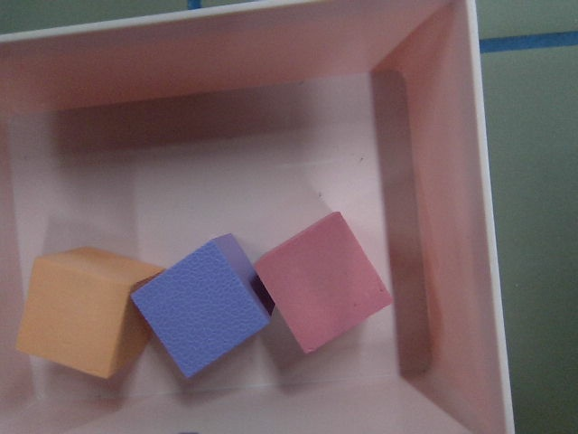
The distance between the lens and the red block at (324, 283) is 252 millimeters.
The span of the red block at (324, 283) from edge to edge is 63 millimeters.
